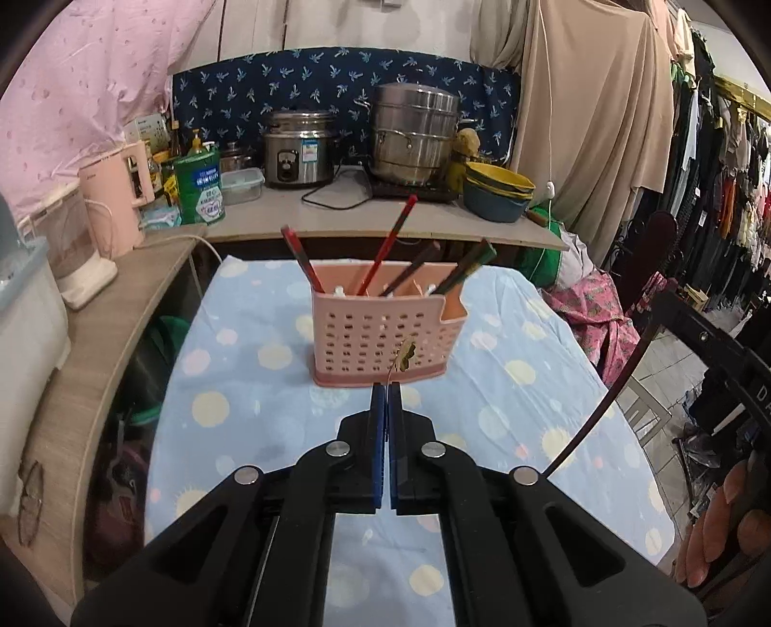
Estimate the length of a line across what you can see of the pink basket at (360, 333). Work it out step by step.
Physical size ~ 17.6 cm
Opposite edges: (313, 325), (463, 323)
Size in the image = sqrt((463 - 313)**2 + (325 - 323)**2) = 150 px
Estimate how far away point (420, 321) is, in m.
0.325
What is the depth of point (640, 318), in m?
0.878
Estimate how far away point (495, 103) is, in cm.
92.6
